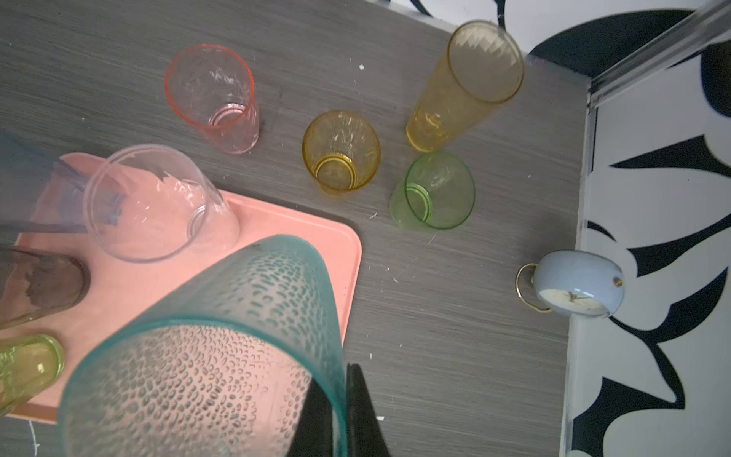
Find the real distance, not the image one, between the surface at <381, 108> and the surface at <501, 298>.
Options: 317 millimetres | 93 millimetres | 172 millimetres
317 millimetres
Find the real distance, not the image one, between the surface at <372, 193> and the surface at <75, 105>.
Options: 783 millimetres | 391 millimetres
391 millimetres
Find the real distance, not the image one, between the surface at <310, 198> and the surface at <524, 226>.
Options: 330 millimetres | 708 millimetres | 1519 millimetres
330 millimetres
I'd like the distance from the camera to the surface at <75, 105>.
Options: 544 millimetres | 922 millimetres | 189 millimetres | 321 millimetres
321 millimetres
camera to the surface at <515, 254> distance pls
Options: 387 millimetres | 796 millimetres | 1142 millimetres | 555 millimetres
387 millimetres
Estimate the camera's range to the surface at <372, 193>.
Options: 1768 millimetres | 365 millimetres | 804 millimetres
365 millimetres
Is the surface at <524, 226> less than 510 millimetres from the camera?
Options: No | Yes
Yes
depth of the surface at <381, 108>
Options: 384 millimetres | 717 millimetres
384 millimetres
